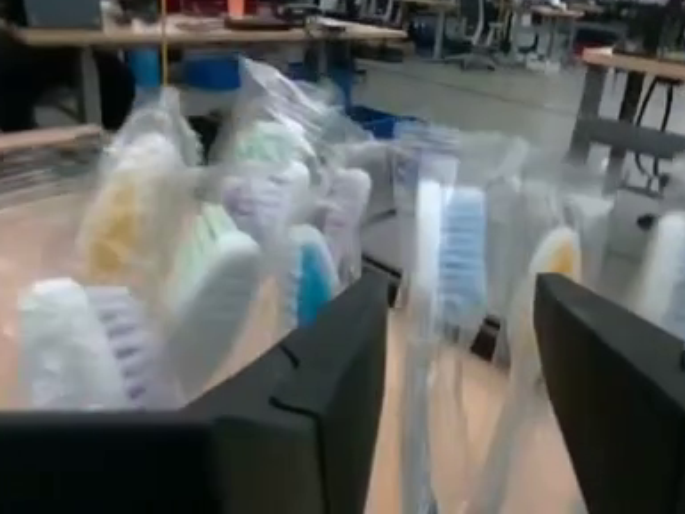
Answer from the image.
fingertip distance (the toothbrush at pixel <214, 281>) (centimetres) ... 5.0
